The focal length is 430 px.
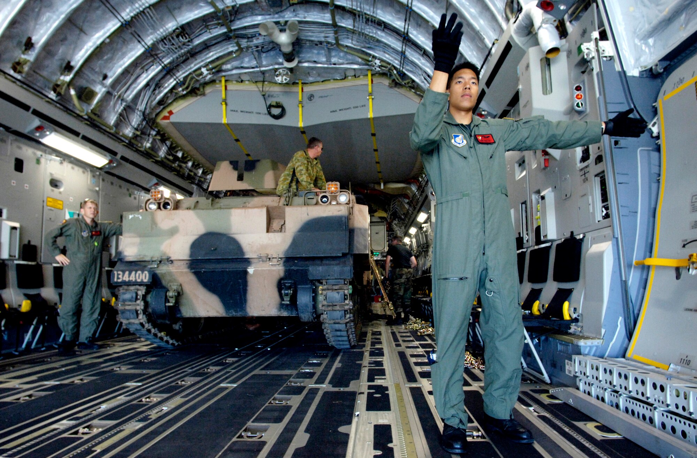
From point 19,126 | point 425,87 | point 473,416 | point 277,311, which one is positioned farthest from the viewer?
point 425,87

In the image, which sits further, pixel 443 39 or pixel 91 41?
pixel 91 41

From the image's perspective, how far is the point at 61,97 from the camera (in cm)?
606

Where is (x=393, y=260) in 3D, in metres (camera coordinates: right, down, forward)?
(0.90, 0.63, 8.57)

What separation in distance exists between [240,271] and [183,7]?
168 inches

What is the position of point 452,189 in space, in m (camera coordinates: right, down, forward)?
(0.54, -0.20, 2.24)

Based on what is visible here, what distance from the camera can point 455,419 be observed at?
2027 mm

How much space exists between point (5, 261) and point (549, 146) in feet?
20.6

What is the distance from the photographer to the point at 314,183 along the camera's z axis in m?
5.74

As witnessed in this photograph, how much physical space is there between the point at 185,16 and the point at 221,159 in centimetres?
391

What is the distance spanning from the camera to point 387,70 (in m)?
7.45

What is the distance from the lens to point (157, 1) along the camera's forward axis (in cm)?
597

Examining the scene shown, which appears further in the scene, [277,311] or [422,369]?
[277,311]

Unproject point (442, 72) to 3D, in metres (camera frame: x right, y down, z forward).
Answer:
(0.44, -0.73, 2.03)

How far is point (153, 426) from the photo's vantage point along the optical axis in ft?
7.74

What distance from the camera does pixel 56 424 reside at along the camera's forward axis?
242 centimetres

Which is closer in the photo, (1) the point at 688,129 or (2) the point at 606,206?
(1) the point at 688,129

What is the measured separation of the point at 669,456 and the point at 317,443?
1485 millimetres

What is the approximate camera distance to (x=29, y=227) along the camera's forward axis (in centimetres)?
591

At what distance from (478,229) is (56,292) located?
6466 mm

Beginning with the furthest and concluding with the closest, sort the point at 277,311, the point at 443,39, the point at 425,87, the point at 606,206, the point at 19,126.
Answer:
1. the point at 425,87
2. the point at 19,126
3. the point at 277,311
4. the point at 606,206
5. the point at 443,39

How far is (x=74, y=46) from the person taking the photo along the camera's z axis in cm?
587

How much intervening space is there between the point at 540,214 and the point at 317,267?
2162 millimetres
